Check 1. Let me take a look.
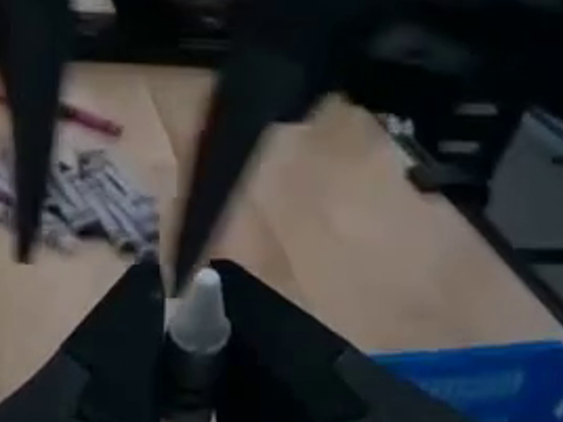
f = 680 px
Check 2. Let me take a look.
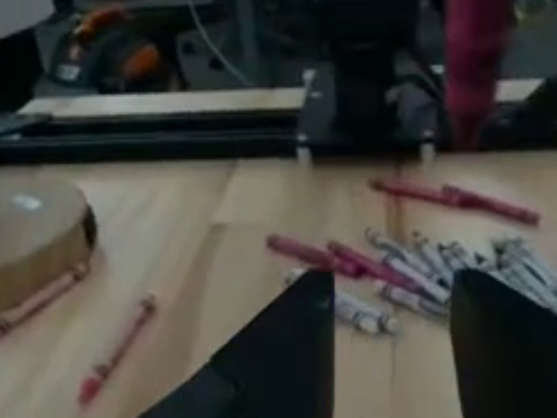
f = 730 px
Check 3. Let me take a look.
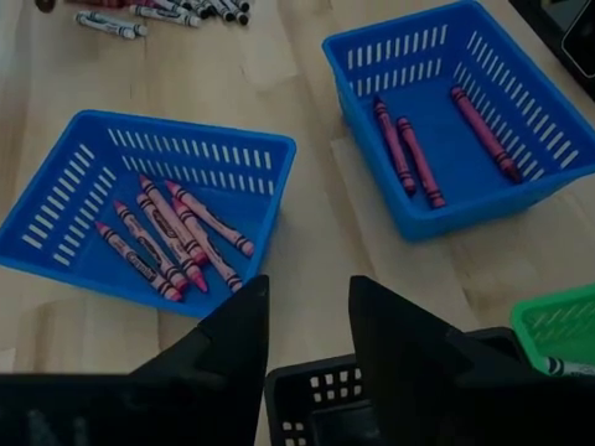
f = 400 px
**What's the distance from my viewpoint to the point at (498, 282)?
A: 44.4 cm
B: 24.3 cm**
B

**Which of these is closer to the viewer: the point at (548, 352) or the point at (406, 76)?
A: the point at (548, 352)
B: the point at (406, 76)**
A

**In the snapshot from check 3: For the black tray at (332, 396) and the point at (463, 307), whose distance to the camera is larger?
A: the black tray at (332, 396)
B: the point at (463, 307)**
B

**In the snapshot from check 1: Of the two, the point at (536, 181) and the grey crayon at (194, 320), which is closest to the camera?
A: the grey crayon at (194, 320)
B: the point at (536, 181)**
A

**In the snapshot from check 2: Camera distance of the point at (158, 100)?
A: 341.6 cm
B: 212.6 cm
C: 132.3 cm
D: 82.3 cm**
D

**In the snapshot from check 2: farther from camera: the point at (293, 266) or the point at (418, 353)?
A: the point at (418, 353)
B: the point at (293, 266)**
B

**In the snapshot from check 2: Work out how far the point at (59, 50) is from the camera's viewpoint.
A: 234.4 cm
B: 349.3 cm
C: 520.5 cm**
A

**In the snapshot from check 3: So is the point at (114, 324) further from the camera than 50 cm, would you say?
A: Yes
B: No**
B

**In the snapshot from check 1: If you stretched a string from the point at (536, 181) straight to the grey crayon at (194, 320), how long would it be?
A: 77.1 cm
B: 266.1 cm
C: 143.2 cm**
B

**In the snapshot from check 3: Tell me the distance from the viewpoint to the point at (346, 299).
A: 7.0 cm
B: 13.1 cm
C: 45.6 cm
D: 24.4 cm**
D

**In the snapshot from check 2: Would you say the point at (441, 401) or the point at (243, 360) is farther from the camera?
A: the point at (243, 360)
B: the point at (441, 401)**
B

